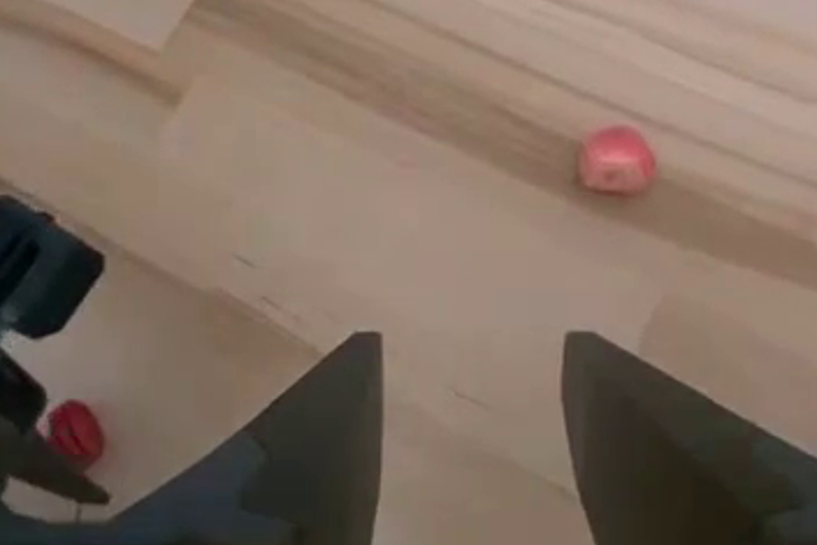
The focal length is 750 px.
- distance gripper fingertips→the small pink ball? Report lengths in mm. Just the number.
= 229
